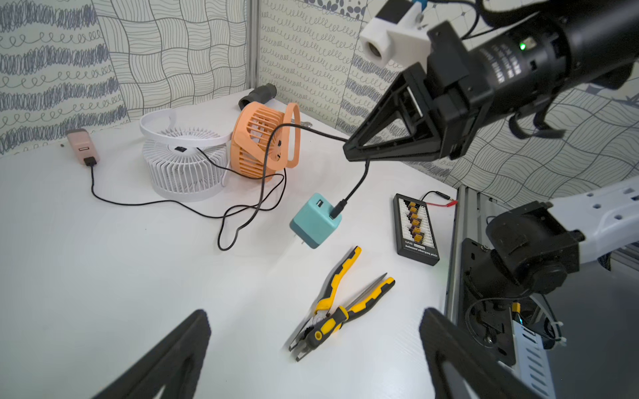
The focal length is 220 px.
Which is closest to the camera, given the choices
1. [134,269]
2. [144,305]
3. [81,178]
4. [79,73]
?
[144,305]

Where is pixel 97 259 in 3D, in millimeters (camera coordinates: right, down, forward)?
(-279, 78, 287)

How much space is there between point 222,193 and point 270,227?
11.6 centimetres

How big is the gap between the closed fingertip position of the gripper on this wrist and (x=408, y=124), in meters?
0.196

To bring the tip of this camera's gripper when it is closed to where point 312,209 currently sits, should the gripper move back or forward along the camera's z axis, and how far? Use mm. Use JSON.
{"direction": "forward", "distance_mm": 136}

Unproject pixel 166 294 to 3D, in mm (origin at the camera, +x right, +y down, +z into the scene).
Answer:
(-182, 115, 274)

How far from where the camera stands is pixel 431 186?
57.1 centimetres

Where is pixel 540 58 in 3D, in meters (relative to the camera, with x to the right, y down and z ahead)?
(0.162, -0.092, 0.161)

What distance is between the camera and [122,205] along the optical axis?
0.349 metres

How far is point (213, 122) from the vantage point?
57.8cm

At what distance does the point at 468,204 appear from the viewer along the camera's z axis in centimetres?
54.6

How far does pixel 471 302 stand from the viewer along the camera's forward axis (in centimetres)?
34.2

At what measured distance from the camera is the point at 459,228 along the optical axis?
1.557 ft

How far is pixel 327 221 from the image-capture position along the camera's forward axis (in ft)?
0.756

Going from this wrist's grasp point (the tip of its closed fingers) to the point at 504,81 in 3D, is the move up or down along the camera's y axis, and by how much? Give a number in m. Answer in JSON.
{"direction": "up", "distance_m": 0.130}

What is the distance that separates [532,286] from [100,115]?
0.804m

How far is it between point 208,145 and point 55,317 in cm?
24.7

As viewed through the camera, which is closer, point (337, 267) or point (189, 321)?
point (189, 321)

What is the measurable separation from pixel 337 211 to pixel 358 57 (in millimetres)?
511

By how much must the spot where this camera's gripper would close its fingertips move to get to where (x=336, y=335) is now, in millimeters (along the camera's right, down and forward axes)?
(26, 115, 185)

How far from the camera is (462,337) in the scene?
7.5cm

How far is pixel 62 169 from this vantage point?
1.229 feet

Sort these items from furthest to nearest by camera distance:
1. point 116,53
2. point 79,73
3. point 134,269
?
point 116,53, point 79,73, point 134,269

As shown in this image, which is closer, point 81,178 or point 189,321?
point 189,321

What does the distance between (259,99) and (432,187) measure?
53.0 cm

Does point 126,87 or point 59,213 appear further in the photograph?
point 126,87

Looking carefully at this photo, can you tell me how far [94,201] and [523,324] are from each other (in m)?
0.677
